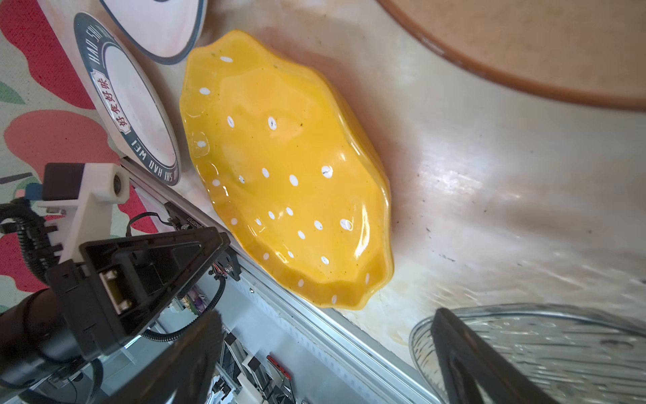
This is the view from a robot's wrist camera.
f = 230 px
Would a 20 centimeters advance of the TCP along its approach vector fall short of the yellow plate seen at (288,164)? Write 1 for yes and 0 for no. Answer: 0
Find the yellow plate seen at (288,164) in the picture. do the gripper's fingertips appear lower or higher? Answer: lower
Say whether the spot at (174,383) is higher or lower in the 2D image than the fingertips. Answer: lower
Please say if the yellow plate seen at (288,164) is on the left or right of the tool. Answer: left
